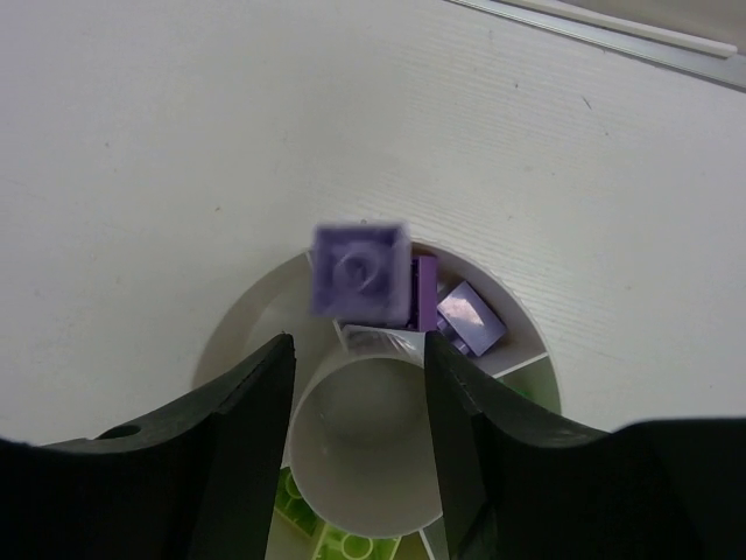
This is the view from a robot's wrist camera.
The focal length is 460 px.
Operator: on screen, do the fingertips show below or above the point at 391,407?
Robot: Above
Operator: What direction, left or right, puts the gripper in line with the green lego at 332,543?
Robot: Left
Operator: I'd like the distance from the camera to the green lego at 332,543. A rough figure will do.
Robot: 186 millimetres
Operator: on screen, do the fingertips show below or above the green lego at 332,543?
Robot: Above
